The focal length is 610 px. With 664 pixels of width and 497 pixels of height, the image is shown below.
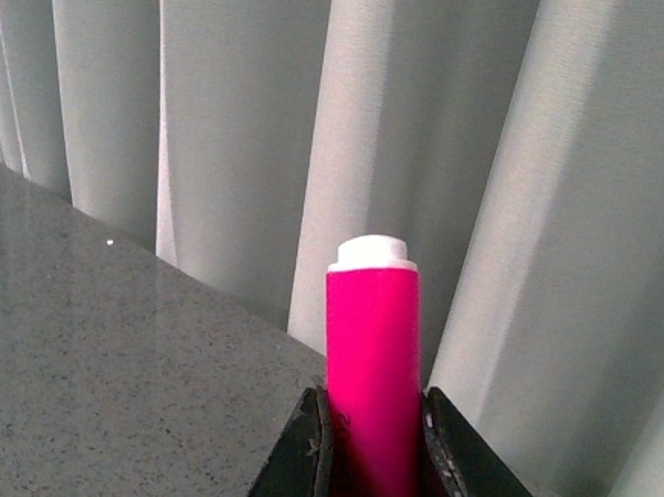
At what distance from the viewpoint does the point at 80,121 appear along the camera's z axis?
508 mm

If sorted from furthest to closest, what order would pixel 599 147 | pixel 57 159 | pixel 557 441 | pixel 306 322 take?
pixel 57 159 → pixel 306 322 → pixel 557 441 → pixel 599 147

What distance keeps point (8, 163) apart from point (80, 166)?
0.135 m

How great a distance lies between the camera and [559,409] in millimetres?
365

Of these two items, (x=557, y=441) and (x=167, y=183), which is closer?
(x=557, y=441)

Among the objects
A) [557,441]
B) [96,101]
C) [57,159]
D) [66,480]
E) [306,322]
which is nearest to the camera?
[66,480]

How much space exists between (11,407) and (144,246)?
236mm

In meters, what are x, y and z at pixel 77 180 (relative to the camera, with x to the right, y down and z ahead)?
(-0.231, -0.062, 0.543)

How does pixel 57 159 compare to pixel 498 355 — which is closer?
pixel 498 355

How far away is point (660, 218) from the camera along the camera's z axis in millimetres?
305

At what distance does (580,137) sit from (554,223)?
43mm

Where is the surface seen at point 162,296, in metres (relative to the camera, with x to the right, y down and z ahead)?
(-0.136, 0.039, 0.482)

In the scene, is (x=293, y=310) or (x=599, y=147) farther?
(x=293, y=310)

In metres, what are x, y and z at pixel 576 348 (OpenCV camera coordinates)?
(0.136, 0.056, 0.343)

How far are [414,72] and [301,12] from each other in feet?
0.289

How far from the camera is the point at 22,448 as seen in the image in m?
0.317

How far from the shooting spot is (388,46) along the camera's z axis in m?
0.322

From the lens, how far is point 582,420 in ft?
1.214

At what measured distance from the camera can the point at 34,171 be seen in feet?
1.905

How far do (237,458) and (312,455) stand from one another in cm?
28.3

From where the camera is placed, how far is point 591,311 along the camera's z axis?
331 mm

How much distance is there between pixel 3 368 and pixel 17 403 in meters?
0.036

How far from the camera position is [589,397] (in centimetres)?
36.2
